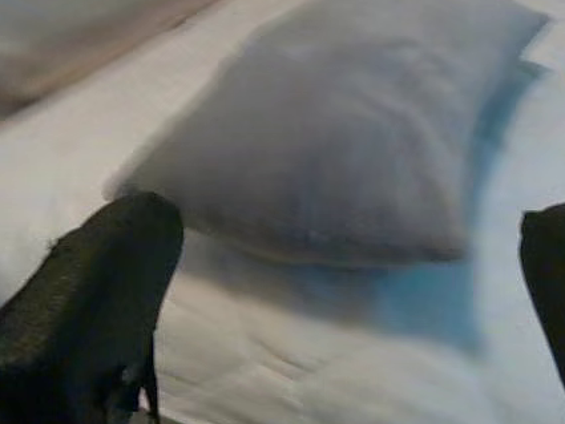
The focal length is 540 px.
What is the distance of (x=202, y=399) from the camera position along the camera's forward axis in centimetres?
41.3

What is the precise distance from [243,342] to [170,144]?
0.153m

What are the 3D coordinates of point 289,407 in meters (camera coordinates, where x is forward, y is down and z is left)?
(0.383, 0.135, -0.005)

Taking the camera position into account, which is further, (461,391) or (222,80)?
(222,80)

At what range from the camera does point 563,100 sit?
54.7cm

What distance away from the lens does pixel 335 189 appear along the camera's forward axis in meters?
0.324

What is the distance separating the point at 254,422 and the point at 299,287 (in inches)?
3.91

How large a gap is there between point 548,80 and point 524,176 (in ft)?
0.632

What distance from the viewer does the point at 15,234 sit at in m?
0.550

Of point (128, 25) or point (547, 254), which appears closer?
point (547, 254)

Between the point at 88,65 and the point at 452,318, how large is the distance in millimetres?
734

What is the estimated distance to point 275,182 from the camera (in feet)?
1.115

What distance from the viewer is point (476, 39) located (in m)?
0.449

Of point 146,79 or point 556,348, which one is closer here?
point 556,348

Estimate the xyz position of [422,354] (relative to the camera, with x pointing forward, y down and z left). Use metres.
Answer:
(0.359, 0.093, -0.092)

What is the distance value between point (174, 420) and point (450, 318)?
0.221 metres

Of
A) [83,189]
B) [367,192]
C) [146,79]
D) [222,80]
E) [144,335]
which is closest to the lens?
[144,335]

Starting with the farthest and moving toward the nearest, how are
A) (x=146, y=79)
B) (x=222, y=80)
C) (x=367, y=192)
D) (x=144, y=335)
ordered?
1. (x=146, y=79)
2. (x=222, y=80)
3. (x=367, y=192)
4. (x=144, y=335)

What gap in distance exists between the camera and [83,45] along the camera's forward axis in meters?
0.885

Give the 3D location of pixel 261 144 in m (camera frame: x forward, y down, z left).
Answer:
(0.348, -0.043, 0.014)

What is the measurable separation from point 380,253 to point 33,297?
268 mm

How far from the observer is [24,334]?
63mm

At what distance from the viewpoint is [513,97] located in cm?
56.8
